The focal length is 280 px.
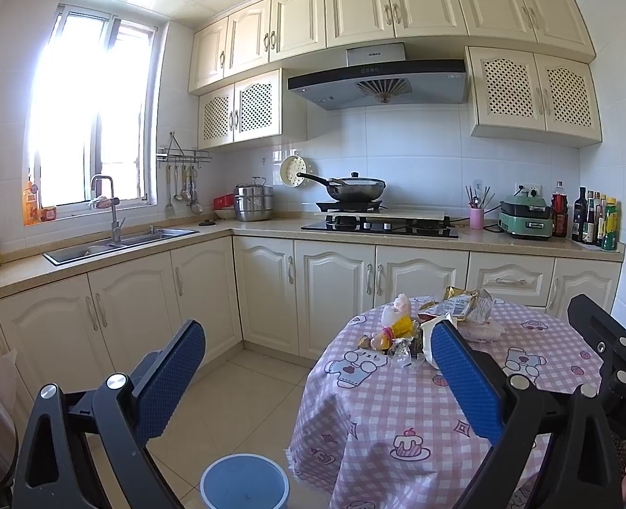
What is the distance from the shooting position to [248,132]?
1.67 m

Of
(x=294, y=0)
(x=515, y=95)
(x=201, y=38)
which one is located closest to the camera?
(x=515, y=95)

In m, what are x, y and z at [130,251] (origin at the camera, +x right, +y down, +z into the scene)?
(-0.732, -0.006, 0.965)

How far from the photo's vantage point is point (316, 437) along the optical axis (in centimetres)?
45.5

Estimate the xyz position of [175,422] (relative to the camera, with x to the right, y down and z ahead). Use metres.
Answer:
(-0.631, 0.778, 1.023)

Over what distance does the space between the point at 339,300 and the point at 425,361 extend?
89.4 cm

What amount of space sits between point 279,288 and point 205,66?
1.62 metres

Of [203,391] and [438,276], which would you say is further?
[203,391]

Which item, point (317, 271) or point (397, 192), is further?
point (397, 192)

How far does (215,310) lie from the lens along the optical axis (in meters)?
1.46

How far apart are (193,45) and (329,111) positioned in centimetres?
123.1

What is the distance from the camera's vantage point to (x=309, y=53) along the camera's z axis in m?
1.27

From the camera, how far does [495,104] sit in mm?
1017

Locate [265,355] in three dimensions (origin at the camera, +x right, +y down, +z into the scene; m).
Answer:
(-0.291, 0.613, 1.639)

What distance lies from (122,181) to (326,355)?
176.9 cm

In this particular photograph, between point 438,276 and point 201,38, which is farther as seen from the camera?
point 201,38

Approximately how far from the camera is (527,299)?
93.0 centimetres

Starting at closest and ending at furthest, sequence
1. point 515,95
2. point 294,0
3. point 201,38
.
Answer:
point 515,95
point 294,0
point 201,38

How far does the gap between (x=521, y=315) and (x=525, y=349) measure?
0.17 m

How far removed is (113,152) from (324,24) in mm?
1501

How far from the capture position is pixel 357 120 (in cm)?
164.8

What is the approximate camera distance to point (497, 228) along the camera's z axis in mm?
1325

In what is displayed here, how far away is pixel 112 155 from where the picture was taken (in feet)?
4.63
